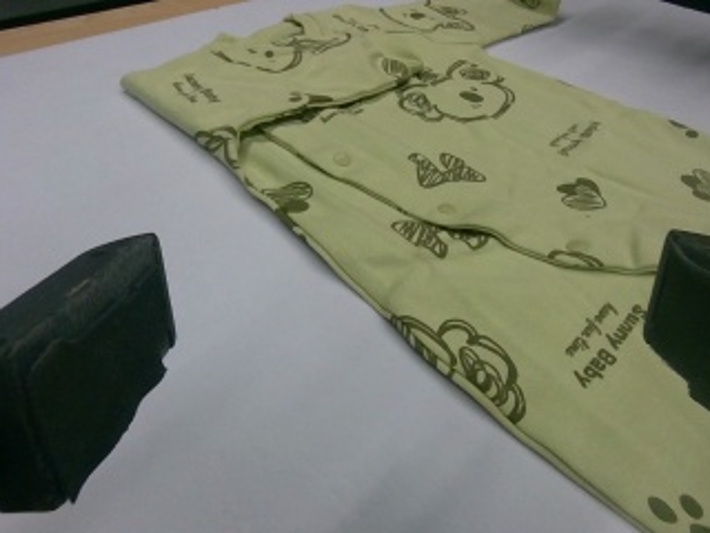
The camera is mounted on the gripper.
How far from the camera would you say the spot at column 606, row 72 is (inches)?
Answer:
It's about 14.2 in away.
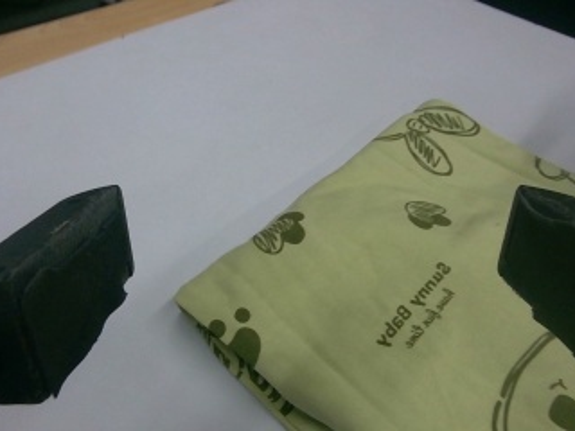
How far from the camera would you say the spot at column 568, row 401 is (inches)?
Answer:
It's about 6.4 in away.
